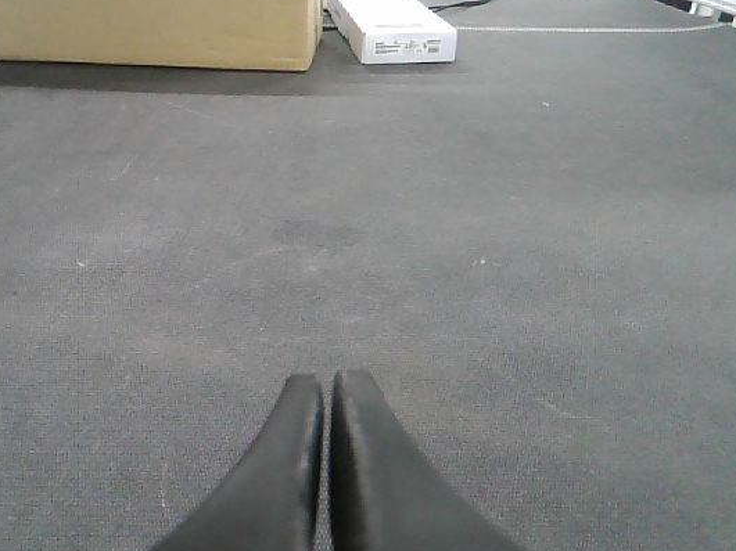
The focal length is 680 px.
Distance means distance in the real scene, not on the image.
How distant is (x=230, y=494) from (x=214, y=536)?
0.010 meters

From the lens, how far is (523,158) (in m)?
0.684

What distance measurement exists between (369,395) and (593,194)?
54.8cm

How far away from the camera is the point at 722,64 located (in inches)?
41.15

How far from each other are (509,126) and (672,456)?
0.498 m

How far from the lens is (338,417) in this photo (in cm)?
10.5

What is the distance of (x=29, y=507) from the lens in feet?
0.965

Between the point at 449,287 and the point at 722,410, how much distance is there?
170 mm

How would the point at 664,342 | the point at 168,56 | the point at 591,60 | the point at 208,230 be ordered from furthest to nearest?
the point at 591,60, the point at 168,56, the point at 208,230, the point at 664,342

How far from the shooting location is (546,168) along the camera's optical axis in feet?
2.173

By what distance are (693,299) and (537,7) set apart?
1193mm

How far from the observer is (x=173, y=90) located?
851mm

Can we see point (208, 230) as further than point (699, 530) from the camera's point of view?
Yes

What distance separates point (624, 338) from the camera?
0.421m

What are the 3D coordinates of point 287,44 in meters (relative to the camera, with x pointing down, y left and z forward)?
(-0.317, 0.110, 0.930)

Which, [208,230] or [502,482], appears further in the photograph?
[208,230]

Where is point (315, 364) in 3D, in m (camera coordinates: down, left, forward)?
(0.050, 0.030, 0.385)

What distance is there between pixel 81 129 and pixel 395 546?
73.6 cm

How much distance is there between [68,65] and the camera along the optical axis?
94.2 cm

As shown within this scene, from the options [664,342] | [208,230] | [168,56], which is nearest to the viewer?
[664,342]

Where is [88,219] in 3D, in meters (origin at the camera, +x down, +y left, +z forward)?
(-0.044, 0.221, 0.531)

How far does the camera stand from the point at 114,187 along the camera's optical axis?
0.588 metres
